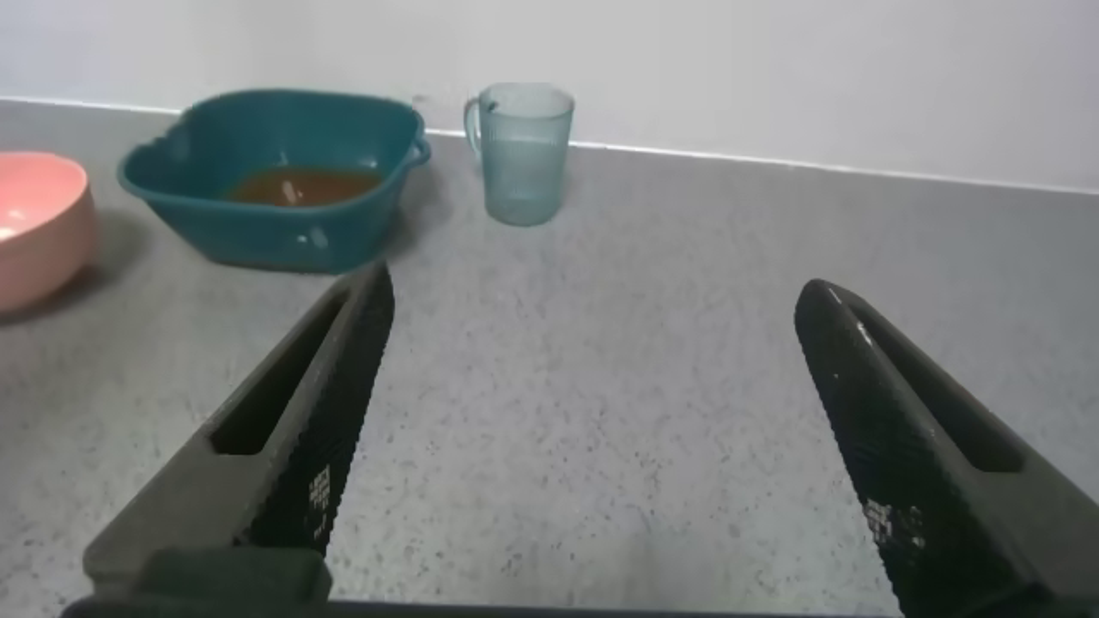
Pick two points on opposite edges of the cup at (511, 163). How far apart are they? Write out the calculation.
True size ≈ 13.1 cm
Edges: (503, 221), (523, 85)
Apparent size = √((523 − 503)² + (221 − 85)²) = 137 px
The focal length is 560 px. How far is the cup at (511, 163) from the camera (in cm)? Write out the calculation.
Depth = focal length × true size / apparent size = 560 × 13.1 / 137 = 53.5 cm
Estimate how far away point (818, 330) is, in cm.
11.4
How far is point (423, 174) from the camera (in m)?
0.598
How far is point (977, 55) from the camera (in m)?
0.597
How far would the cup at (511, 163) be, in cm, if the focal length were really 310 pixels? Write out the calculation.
Depth = focal length × true size / apparent size = 310 × 13.1 / 137 = 29.6 cm
